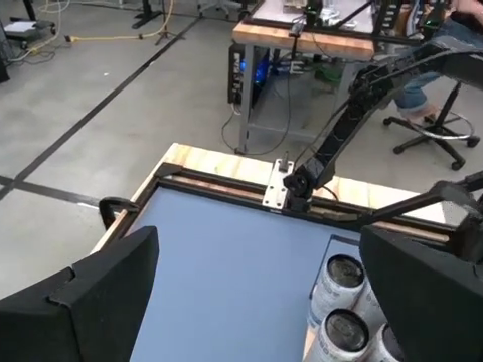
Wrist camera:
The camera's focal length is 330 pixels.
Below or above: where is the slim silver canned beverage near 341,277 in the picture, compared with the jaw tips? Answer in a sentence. The slim silver canned beverage near 341,277 appears below the jaw tips in the picture.
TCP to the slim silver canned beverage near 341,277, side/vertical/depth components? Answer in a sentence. Along the gripper's own axes, the slim silver canned beverage near 341,277 is offset from the fingertips by 14.4 centimeters right, 22.0 centimeters down and 28.2 centimeters forward.
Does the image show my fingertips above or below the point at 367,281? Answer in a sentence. The fingertips appear above the point at 367,281 in the image.
